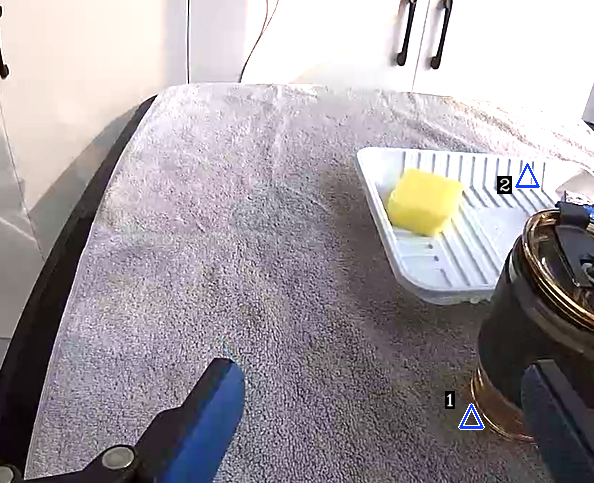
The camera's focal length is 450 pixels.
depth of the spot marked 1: 9.2 inches.
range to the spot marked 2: 17.2 inches.
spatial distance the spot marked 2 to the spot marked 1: 12.1 inches.
